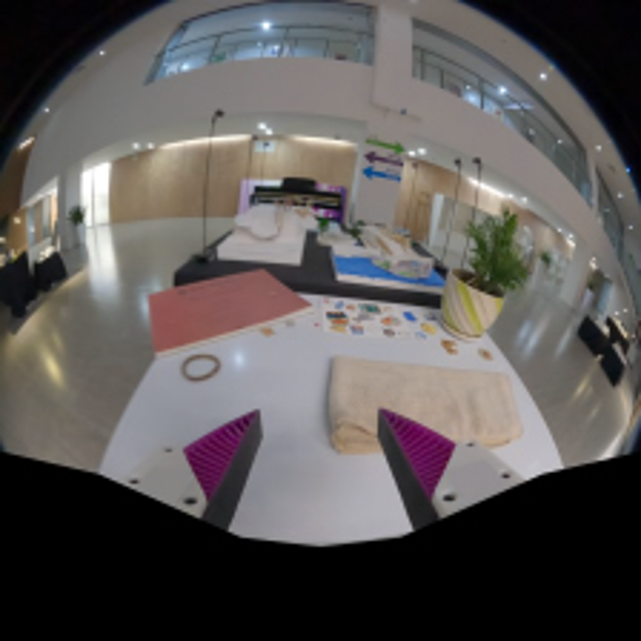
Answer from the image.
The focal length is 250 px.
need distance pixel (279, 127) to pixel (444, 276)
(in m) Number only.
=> 4.20
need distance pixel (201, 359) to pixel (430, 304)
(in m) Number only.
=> 0.75
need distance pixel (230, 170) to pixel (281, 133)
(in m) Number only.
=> 1.42
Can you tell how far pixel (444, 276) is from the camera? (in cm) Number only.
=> 104
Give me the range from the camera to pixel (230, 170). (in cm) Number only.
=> 448
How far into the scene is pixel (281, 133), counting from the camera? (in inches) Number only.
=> 151
